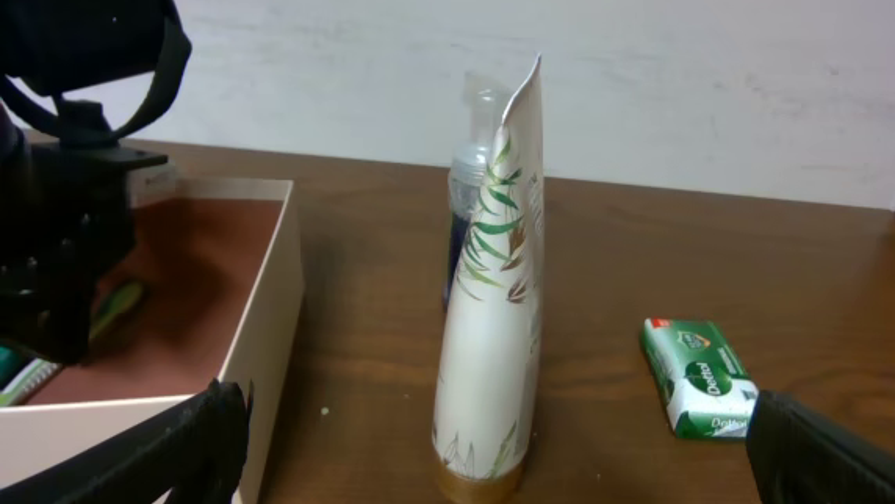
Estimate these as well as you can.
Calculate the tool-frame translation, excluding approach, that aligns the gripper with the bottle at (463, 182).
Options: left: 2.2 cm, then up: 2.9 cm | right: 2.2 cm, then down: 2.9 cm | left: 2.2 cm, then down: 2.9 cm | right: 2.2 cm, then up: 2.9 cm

left: 2.2 cm, then down: 2.9 cm

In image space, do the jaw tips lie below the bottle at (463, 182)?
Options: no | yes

yes

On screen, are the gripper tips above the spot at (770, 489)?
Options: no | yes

yes

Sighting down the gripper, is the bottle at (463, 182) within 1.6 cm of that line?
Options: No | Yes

No

